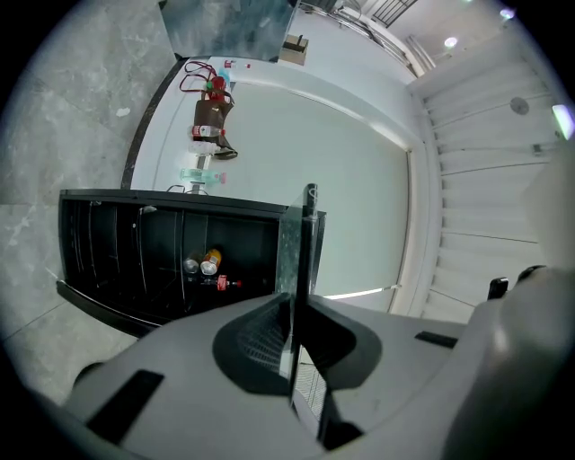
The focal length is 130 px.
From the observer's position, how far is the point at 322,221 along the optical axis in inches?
14.47

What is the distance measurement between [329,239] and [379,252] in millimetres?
654

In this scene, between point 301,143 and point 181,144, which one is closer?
point 181,144

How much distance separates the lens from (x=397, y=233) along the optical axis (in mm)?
1312

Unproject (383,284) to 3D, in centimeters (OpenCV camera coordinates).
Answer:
(107.0, 63.5, 131.0)

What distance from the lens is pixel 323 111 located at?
3.190ft

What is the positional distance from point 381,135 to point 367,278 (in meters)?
1.59

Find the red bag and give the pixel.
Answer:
(210,109)

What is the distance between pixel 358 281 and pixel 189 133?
1.76 meters

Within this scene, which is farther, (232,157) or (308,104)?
(308,104)

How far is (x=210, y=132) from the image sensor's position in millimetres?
618

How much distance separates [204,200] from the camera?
0.28 m

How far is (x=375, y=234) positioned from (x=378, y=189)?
45.4cm

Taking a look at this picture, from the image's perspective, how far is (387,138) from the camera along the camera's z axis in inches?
48.07

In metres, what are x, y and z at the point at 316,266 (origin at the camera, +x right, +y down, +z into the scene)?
(0.076, 0.106, 0.371)

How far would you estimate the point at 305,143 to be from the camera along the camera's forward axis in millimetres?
949

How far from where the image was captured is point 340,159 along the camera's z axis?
41.17 inches

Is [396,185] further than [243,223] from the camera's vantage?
Yes
